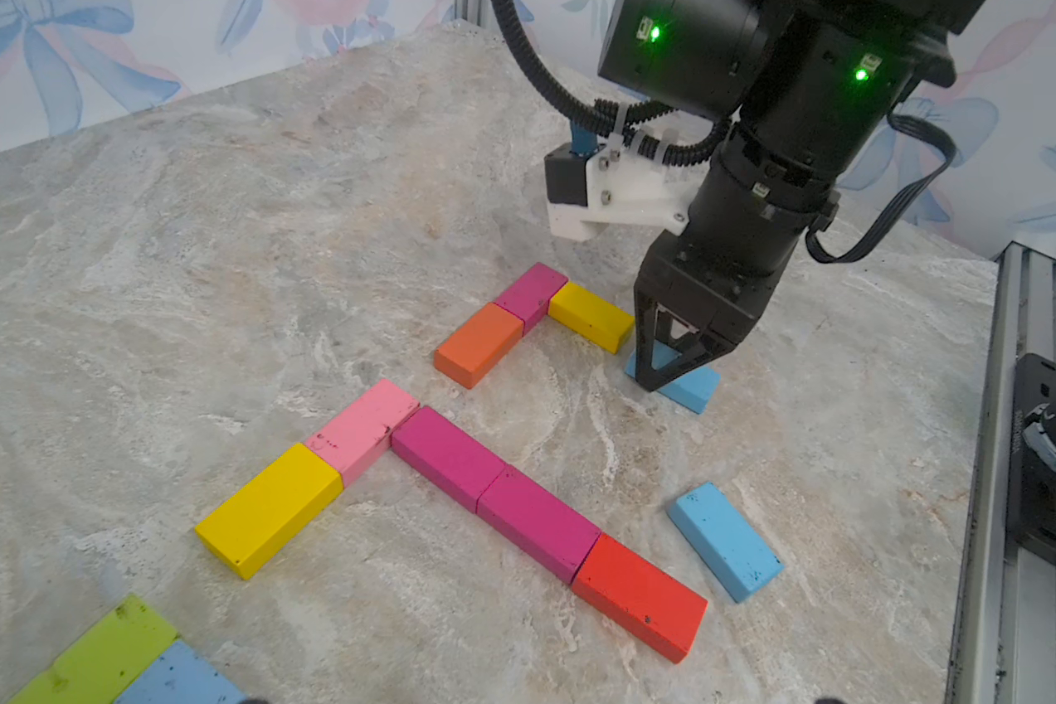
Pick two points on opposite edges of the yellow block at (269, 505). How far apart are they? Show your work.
Physical size: about 3.3 cm
Edge pixels: (248, 483), (295, 533)
Apparent size = sqrt((295 - 248)^2 + (533 - 483)^2) = 69 px
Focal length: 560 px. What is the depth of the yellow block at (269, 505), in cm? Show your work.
Depth = focal length * physical size / apparent size = 560 * 3.3 / 69 = 26.8 cm
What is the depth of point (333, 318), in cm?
37.1
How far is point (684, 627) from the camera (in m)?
0.262
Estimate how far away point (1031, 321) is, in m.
0.496
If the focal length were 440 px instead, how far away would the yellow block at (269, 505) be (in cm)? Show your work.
Depth = focal length * physical size / apparent size = 440 * 3.3 / 69 = 21.0 cm
